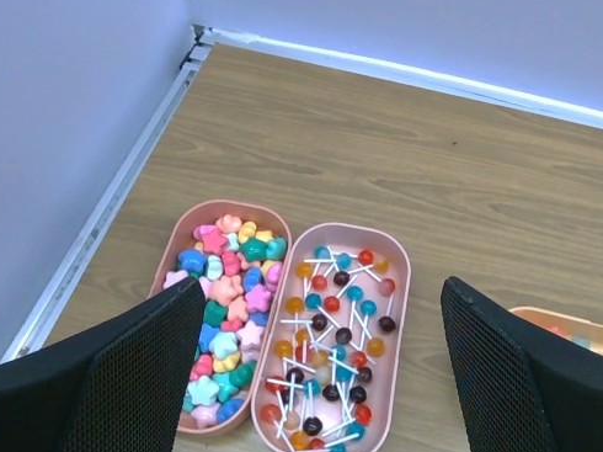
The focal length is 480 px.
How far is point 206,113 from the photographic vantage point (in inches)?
21.39

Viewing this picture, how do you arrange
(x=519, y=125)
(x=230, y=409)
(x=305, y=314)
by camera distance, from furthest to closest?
(x=519, y=125) → (x=305, y=314) → (x=230, y=409)

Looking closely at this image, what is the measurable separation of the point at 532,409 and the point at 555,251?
42.2cm

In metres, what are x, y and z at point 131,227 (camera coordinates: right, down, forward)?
(-0.162, 0.001, 0.475)

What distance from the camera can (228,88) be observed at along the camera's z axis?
0.562m

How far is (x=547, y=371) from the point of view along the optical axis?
0.243 feet

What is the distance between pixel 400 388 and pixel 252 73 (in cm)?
38.8

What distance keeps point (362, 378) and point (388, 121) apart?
0.286 meters

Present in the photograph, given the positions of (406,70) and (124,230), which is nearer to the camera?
(124,230)

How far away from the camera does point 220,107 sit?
1.795ft

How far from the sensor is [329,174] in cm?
49.8

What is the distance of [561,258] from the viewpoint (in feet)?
1.453

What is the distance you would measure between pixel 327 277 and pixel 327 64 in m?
0.284

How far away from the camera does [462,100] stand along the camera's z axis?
21.46 inches

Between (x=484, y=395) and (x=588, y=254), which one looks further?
(x=588, y=254)

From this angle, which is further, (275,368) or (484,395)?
(275,368)

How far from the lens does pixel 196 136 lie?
0.527 m

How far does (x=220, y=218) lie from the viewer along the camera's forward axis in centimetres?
45.0

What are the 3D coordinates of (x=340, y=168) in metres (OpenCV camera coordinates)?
(0.041, -0.060, 0.502)

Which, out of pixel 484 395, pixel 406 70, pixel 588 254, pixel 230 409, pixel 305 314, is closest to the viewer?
pixel 484 395

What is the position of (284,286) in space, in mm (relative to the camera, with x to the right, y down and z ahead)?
(-13, 49, 396)

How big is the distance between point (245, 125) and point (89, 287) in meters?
0.228
